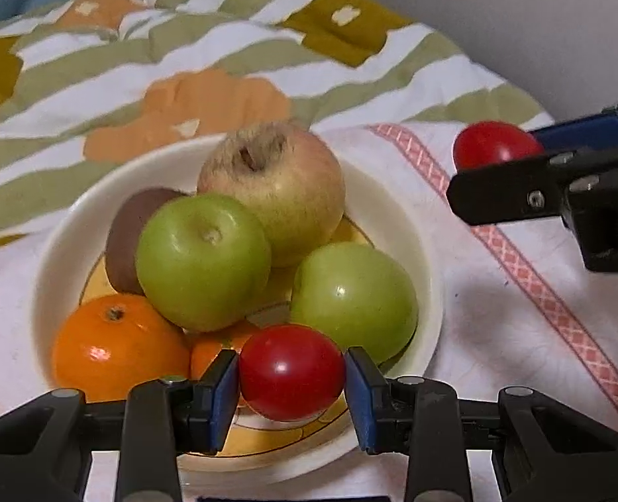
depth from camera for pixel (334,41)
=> Close to 0.785 m.
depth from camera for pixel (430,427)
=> Close to 0.087 m.
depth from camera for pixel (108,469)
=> Close to 0.190 m.
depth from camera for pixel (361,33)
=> Close to 0.768 m.
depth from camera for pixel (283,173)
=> Close to 0.219 m.
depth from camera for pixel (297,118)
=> Close to 0.649 m.
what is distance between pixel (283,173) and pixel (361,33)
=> Looks like 0.647 m.
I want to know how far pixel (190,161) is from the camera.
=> About 0.285 m.
